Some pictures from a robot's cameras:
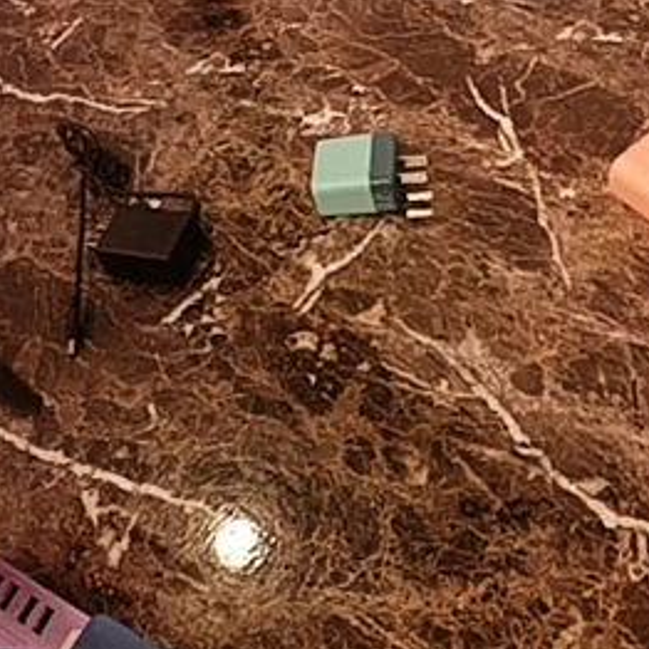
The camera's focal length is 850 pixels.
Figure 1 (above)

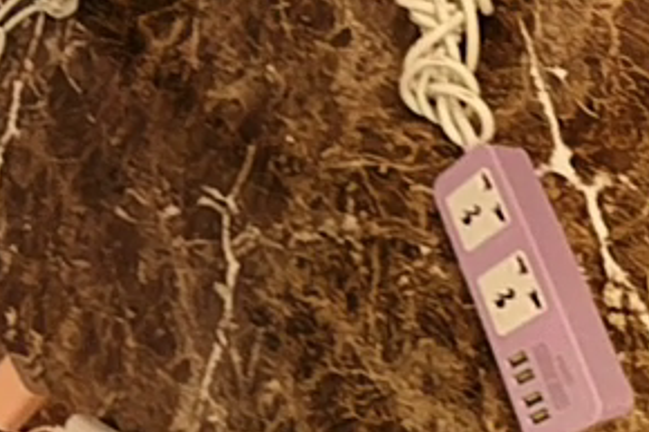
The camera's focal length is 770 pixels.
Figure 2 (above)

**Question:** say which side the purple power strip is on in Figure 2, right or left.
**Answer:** right

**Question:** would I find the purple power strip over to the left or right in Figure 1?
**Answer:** left

